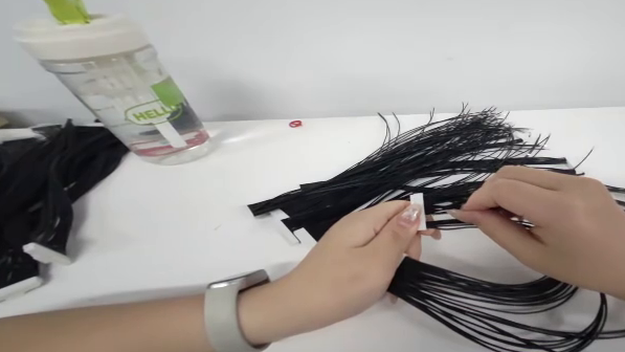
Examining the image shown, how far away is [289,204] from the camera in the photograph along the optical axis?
13.12 inches

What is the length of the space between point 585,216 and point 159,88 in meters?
0.416

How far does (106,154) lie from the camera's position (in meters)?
0.493

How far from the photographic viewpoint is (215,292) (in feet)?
0.681

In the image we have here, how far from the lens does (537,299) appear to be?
189 millimetres

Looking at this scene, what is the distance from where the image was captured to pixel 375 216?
214 mm

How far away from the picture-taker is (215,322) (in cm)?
20.0

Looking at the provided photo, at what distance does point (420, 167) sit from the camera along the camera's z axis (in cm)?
33.8

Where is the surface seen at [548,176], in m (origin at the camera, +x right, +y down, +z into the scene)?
(0.122, 0.001, 0.156)

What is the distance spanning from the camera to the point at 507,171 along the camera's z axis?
0.175 meters

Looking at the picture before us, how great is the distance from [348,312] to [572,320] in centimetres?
14.3

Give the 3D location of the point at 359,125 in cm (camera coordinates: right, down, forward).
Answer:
(6.4, -9.1, 47.0)

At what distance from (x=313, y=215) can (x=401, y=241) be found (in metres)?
0.124

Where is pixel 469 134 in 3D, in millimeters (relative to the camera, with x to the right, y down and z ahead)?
(182, -67, 375)

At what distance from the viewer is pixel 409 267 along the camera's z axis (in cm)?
20.8

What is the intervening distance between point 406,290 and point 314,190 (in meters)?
0.166
